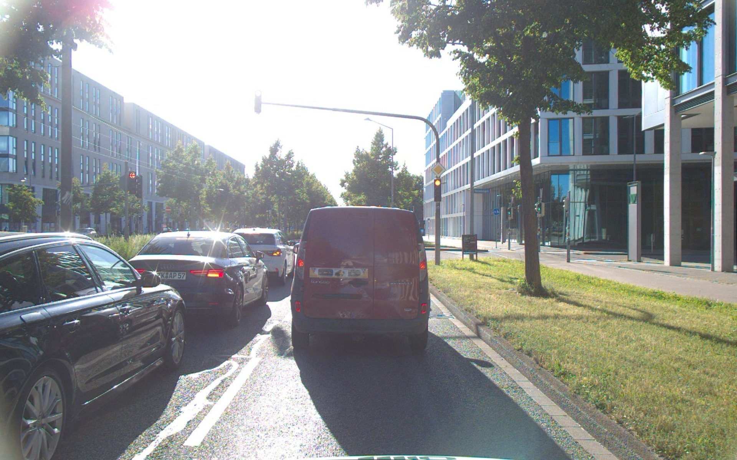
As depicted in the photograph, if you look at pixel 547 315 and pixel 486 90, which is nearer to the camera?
pixel 547 315

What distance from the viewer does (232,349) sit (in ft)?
25.5

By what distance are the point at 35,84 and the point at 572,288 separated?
14.3 meters

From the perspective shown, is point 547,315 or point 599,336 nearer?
point 599,336

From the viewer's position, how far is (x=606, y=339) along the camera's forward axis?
8014mm

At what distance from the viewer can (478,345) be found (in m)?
8.39

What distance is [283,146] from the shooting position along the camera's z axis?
228ft

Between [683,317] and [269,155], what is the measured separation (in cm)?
6182

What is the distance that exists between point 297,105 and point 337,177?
150ft

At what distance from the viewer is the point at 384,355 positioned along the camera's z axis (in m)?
7.59

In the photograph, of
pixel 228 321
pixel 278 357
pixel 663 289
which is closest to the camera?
pixel 278 357

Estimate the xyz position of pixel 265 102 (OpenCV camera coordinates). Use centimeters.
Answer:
(-414, -445, 2345)

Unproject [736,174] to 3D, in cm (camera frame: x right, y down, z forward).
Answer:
(1579, -217, 2706)

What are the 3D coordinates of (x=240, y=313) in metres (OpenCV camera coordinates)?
(-2.08, 1.29, 9.63)

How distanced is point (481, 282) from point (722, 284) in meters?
8.50

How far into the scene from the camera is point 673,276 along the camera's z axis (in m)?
22.3

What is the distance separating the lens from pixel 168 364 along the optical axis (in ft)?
20.7

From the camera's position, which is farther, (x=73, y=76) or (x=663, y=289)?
(x=73, y=76)

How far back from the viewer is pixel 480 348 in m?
8.23

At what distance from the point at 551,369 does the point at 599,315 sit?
4.29 meters

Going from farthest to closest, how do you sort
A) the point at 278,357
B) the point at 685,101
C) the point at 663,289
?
the point at 685,101 → the point at 663,289 → the point at 278,357

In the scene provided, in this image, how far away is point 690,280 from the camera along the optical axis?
2031cm

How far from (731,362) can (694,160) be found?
151 feet
